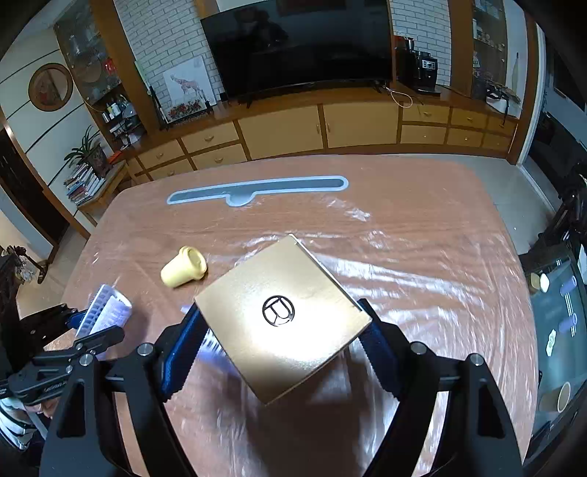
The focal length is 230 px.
- How do pixel (113, 177) and pixel (273, 393) compare, which is closer to the camera?
- Going with pixel (273, 393).
- How far from the camera would you say pixel (180, 178) is in centimetres?
- About 36.2cm.
- Which would the camera see as farther away: pixel (264, 358) or pixel (236, 257)?
- Pixel (236, 257) is further.
- i need the depth for pixel (257, 299)
(Unit: centimetres)
- Approximately 9.4cm.
- Kindly provide the distance between pixel (273, 393) and pixel (236, 257). (Unit: centimetres)
- That's roughly 17.3cm.
- depth from camera for pixel (346, 320)
(Unit: centimetres)
- Looks like 8.5cm.
